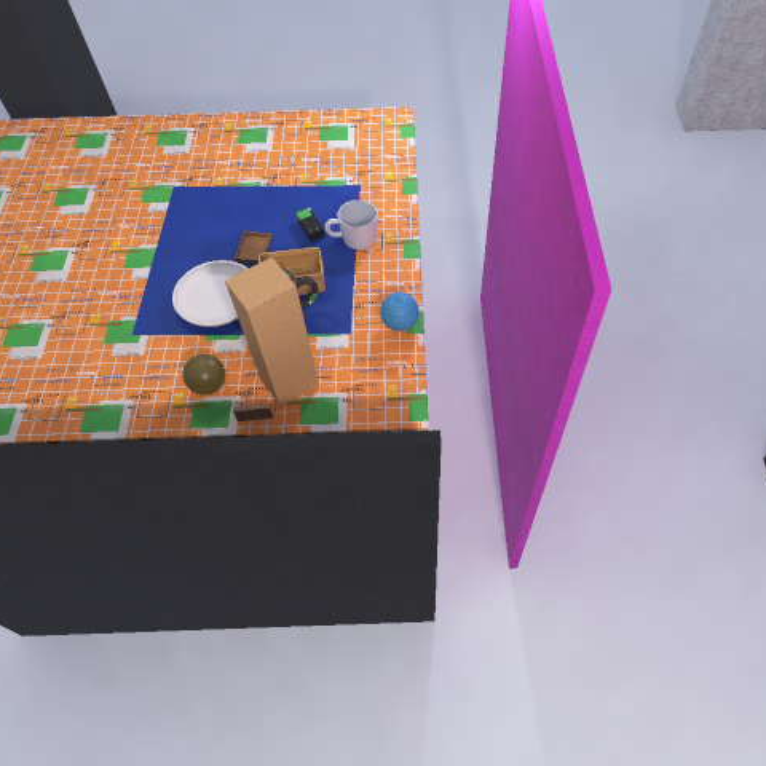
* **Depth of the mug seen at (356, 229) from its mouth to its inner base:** 5.6 cm
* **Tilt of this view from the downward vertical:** 33°
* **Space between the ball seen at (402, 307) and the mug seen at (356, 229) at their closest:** 15.6 cm
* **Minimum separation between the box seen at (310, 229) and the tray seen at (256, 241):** 5.9 cm
